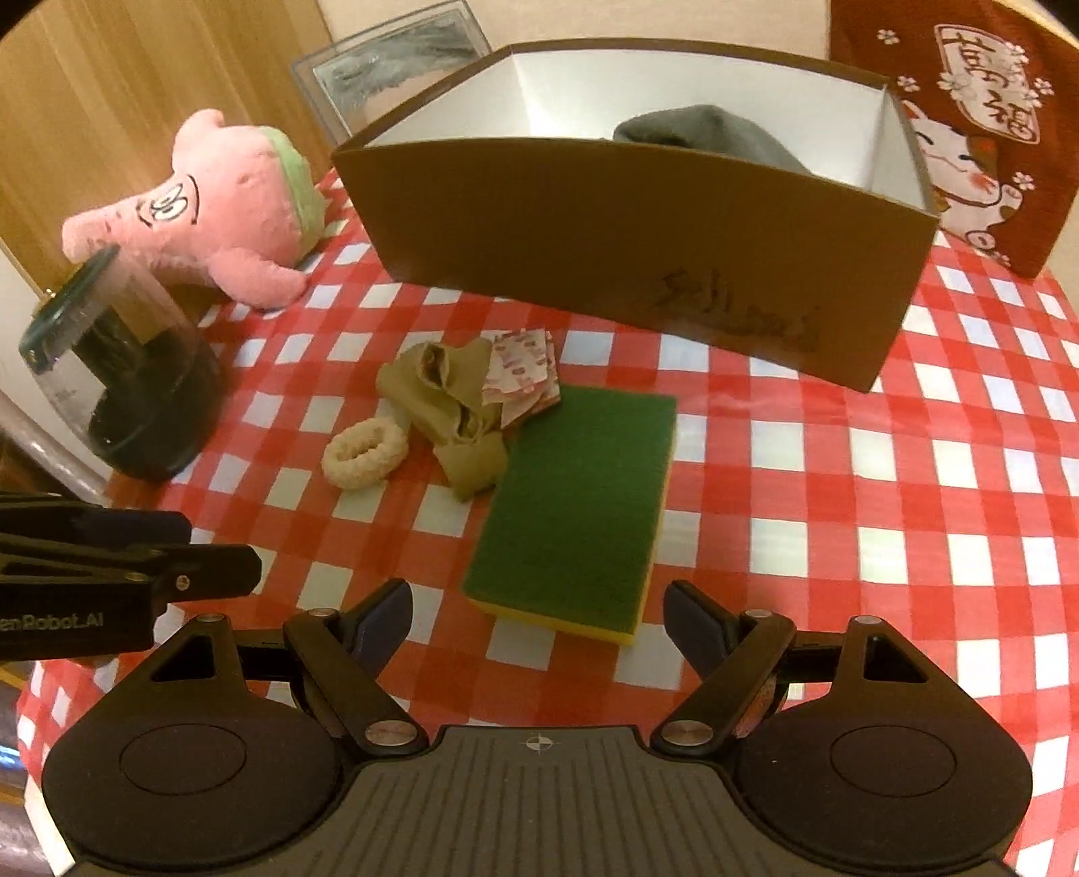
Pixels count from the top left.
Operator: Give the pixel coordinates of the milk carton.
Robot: There isn't a milk carton in this view.
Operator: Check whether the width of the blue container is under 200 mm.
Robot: I don't see the blue container anywhere in the frame.
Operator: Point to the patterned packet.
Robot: (523, 375)
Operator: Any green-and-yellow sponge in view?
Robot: yes
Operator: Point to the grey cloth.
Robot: (708, 139)
